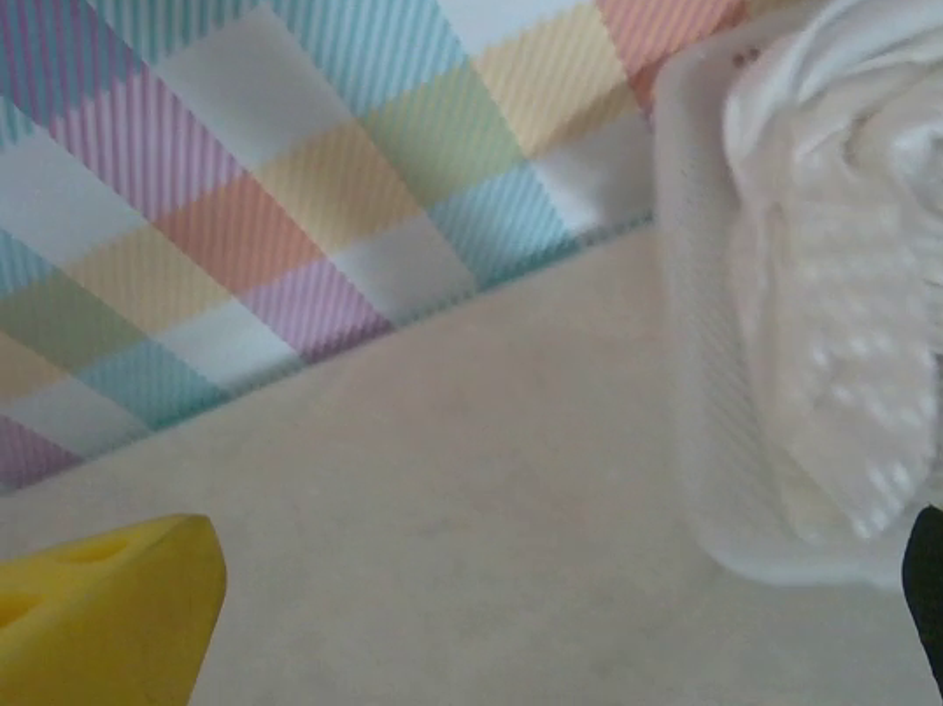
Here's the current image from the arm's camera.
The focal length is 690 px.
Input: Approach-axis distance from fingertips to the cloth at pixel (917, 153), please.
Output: Around 26.2 cm
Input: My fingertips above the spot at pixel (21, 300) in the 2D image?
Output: No
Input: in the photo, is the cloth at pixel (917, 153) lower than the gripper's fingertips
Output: No
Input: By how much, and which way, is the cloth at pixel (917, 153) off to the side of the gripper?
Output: Right by 17.5 cm
